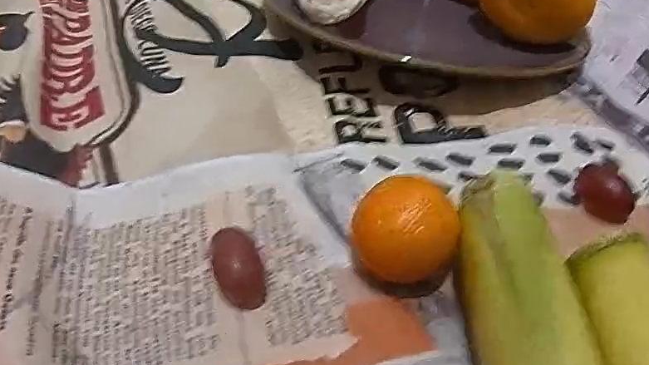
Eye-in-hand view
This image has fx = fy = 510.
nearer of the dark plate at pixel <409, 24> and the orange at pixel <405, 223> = The orange
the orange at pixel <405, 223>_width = 3.5 centimetres
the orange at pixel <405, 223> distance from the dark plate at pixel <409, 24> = 16.4 centimetres
